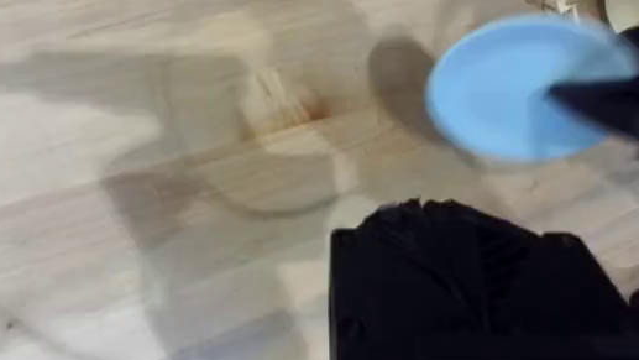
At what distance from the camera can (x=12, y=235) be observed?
0.937ft

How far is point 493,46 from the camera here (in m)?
0.264

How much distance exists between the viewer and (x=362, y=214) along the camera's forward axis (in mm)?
378

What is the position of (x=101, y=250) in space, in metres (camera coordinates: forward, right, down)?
(0.306, -0.148, 0.048)

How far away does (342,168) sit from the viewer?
14.40 inches

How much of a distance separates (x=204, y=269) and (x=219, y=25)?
17.6 cm

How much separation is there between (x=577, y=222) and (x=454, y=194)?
0.165 metres

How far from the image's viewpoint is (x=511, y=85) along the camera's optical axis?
10.99 inches

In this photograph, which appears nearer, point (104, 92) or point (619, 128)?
point (619, 128)

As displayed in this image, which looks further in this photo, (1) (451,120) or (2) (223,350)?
(2) (223,350)

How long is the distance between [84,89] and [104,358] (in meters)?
0.185

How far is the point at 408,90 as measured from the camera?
0.380 metres

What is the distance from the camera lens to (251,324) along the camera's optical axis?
0.353m

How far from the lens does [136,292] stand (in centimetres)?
31.8

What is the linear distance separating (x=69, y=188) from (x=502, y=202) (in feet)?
1.204

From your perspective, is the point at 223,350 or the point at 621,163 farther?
the point at 621,163

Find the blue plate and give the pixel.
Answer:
(520, 87)

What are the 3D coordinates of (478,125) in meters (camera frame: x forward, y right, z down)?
(0.304, 0.108, -0.037)
